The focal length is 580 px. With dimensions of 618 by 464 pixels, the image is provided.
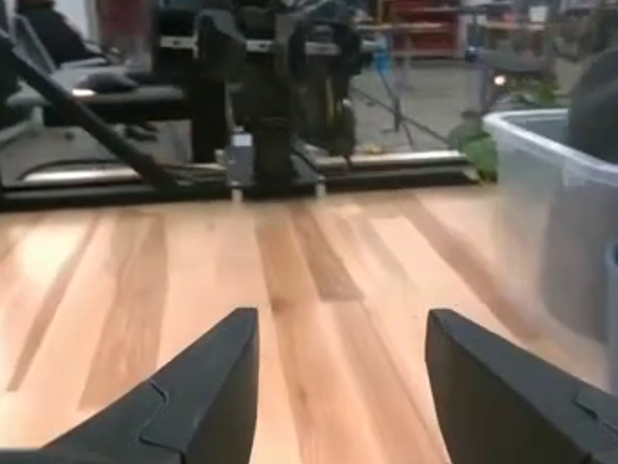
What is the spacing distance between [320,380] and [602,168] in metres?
0.216

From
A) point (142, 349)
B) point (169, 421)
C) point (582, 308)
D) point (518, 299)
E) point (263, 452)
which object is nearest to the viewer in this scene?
point (169, 421)

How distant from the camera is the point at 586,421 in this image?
0.065 metres

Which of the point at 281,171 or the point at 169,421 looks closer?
the point at 169,421

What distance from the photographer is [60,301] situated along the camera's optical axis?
496 mm

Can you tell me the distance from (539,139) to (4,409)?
38.8 cm

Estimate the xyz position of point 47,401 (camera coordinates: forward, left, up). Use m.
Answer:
(0.371, 0.170, -0.110)

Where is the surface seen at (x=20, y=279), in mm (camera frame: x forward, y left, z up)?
(533, 270, -45)

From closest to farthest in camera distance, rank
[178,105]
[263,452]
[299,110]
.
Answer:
[263,452] < [299,110] < [178,105]

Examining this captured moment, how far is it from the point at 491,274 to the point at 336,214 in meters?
0.210

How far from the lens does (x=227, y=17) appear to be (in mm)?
524

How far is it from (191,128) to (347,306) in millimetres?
836

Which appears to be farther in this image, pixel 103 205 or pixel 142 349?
pixel 103 205

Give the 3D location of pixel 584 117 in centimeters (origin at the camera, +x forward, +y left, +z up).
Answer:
(42.2, -19.6, 8.1)

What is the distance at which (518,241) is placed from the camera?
457mm

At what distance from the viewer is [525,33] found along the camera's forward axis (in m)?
3.723

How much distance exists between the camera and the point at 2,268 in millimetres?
559

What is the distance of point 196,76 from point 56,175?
1.152 feet

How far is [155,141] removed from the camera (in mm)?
1209

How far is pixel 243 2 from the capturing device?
56.5 cm

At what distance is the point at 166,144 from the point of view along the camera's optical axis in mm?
1220

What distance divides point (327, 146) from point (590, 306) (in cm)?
44.2

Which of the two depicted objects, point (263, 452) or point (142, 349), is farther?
point (142, 349)
